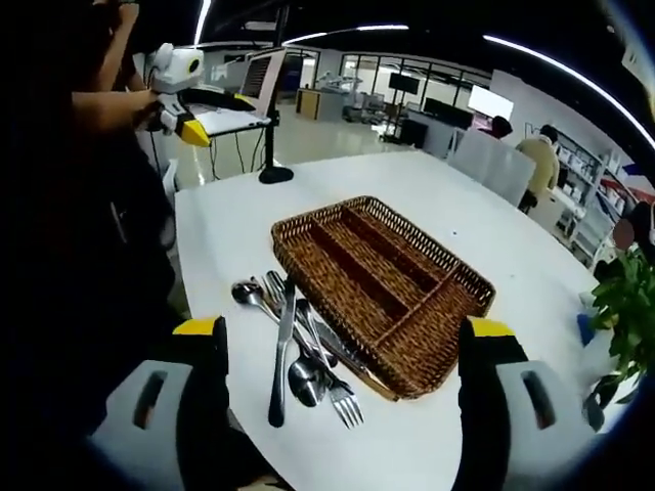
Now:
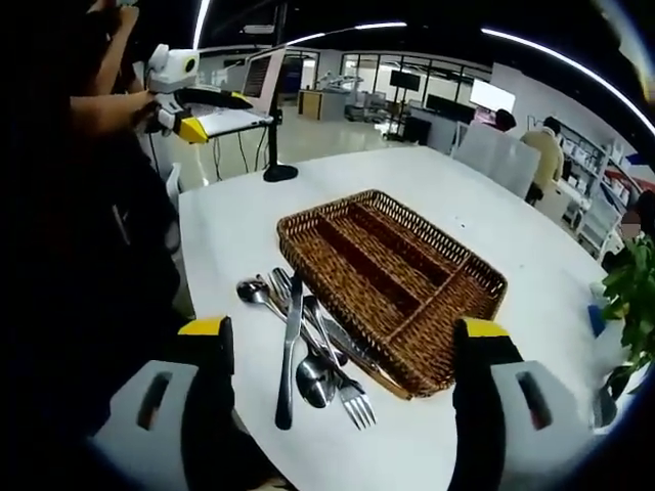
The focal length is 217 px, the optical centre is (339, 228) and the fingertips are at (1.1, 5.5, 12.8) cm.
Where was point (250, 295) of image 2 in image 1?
[244, 296]
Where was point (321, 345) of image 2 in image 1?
[313, 347]
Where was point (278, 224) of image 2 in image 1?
[273, 228]
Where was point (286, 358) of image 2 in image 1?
[279, 359]
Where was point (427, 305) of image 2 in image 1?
[415, 311]
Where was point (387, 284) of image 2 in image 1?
[377, 290]
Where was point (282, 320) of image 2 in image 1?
[276, 322]
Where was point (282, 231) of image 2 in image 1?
[277, 235]
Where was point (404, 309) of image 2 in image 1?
[393, 314]
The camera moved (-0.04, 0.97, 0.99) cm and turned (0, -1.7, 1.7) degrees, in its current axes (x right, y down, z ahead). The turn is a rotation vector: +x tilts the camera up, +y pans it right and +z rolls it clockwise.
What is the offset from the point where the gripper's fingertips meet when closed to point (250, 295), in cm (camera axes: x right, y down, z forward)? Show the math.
Match in image 1: (244, 296)
Lens distortion: small
Corrected for the turn = (244, 296) rotated by (0, 1.7, -1.7) degrees = (254, 298)
Disparity in x = 254 - 250 = 4 px, too small to triangulate
Depth ≈ 28.5 cm
Right of the camera ≈ -13.0 cm
Down from the camera ≈ 9.7 cm
From the fingertips = (right, down, depth) - fingertips = (-13.0, 9.7, 28.5) - (1.1, 5.5, 12.8) = (-14.1, 4.2, 15.7) cm
Between the fingers? no
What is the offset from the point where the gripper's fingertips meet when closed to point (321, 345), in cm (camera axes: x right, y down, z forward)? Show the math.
Match in image 1: (313, 347)
Lens distortion: too large to triangulate
Depth ≈ 24.4 cm
Right of the camera ≈ -2.3 cm
Down from the camera ≈ 14.8 cm
From the fingertips = (right, down, depth) - fingertips = (-2.3, 14.8, 24.4) - (1.1, 5.5, 12.8) = (-3.4, 9.3, 11.6) cm
Between the fingers? no
